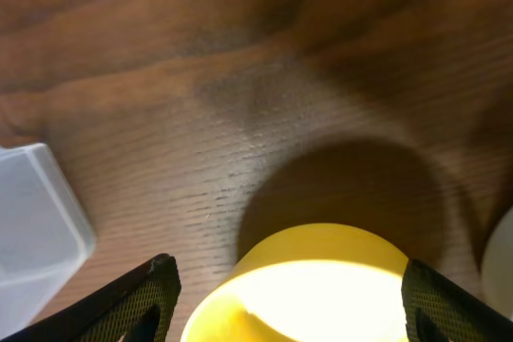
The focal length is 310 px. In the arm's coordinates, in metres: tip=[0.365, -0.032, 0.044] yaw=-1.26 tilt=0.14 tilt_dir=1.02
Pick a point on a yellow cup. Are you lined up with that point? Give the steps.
Yellow cup: pixel (311, 288)
Spot straight below the gripper: (297, 205)
Error right in the image: about 0.008 m
Error up in the image: about -0.044 m
Image right, in the arm's axes = (cos(yaw), sin(yaw)) = (cos(-1.26), sin(-1.26)) = (0.306, -0.952)
Image up, in the arm's axes = (-sin(yaw), cos(yaw)) = (0.952, 0.306)
Move = error right * image right + error up * image up = 0.008 * (0.306, -0.952) + (-0.044) * (0.952, 0.306) = (-0.039, -0.021) m
Target = tip + move = (0.365, -0.032) + (-0.039, -0.021) = (0.326, -0.053) m
Length of the move = sqrt((-0.039)^2 + (-0.021)^2) = 0.044 m
Lined up (within 0.02 m)? 0.044 >= 0.02, so no
